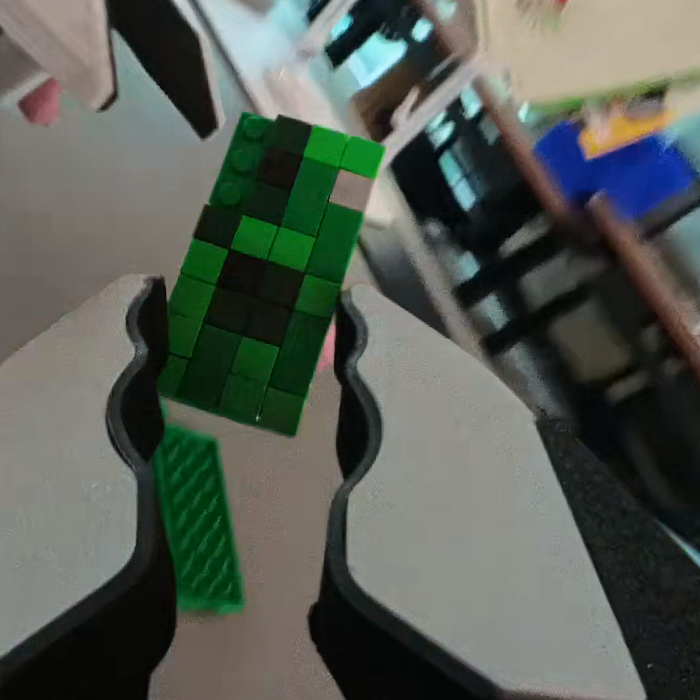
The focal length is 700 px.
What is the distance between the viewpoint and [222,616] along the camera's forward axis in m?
0.233

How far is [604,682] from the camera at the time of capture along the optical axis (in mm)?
67

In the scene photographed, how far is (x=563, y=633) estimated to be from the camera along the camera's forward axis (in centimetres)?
7.1

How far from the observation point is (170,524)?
0.226 metres

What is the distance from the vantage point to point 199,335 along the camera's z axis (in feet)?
0.436

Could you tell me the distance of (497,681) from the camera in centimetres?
6.6
